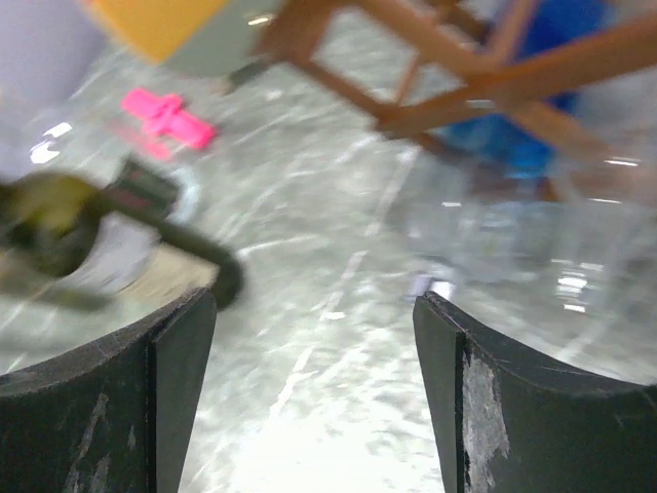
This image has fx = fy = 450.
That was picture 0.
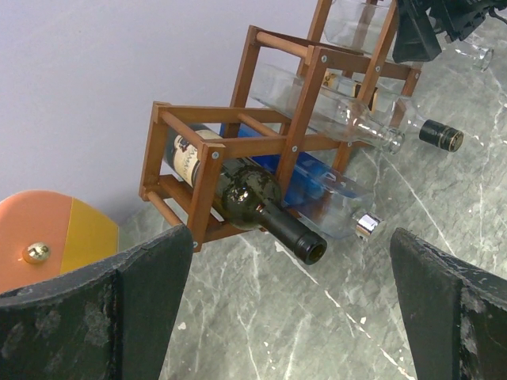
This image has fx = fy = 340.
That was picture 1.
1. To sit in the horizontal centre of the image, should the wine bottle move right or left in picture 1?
left
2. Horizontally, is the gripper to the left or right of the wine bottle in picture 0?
right
